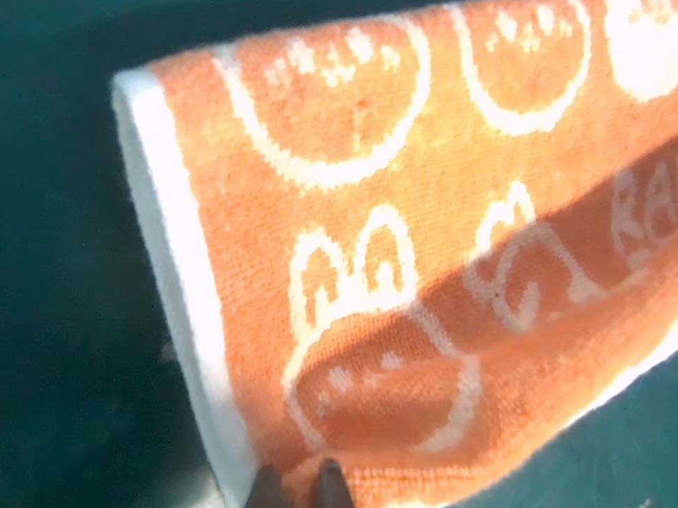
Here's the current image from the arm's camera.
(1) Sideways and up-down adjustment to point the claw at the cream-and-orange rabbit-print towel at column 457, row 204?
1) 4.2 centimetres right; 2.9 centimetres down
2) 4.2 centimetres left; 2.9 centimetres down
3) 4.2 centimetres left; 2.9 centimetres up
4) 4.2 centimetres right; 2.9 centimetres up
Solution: 4
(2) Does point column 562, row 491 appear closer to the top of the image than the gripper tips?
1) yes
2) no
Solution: 2
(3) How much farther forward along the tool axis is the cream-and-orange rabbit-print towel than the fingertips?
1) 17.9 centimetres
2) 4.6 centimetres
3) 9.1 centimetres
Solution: 2
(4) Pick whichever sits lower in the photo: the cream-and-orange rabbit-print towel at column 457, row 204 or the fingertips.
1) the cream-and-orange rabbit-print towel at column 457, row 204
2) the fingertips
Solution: 2
